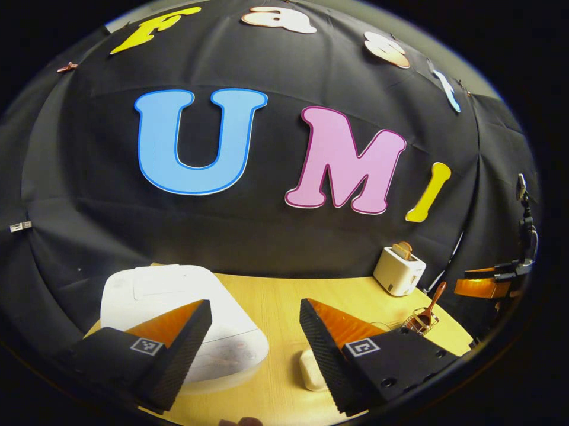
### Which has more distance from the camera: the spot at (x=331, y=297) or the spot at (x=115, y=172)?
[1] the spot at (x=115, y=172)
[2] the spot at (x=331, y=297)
2

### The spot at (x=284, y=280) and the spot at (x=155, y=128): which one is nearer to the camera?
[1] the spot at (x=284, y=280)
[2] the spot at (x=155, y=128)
2

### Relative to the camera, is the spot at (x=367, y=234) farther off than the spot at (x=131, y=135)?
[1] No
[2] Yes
2

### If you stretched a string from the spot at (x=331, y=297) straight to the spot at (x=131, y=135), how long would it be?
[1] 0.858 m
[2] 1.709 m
1

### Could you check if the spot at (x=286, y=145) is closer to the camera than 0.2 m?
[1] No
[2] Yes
1

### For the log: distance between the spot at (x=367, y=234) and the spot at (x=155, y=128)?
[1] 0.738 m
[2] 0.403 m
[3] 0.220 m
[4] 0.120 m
1

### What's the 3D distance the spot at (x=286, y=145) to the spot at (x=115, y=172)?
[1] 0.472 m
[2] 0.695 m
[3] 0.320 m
1

